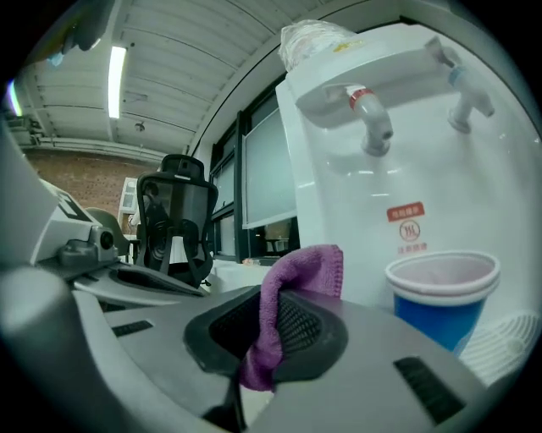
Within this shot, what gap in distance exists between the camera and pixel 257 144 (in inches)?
52.08

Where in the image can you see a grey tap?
(373, 119)

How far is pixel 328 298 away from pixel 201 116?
2.914 m

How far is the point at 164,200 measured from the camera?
0.620 m

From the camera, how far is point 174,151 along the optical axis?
2384mm

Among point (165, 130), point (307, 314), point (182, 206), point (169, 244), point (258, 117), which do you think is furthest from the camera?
point (165, 130)

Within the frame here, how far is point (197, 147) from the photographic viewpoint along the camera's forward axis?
2184 millimetres

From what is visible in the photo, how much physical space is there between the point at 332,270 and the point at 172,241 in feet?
2.622

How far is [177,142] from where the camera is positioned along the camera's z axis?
7.126ft

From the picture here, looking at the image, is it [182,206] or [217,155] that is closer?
[182,206]

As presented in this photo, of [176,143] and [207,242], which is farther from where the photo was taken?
[176,143]

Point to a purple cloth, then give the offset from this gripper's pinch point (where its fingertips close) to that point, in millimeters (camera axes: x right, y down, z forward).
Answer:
(270,309), offset (6, 13, -21)

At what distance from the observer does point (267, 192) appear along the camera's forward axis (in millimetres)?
1154

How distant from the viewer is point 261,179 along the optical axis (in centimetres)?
122.5

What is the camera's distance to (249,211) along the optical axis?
4.324 feet

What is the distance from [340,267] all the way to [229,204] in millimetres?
1565

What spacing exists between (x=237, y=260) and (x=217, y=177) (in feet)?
4.983

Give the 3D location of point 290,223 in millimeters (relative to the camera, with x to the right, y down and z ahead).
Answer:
(159, 20, 1082)

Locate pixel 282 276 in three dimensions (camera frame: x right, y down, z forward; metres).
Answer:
(0.008, 0.042, 0.092)
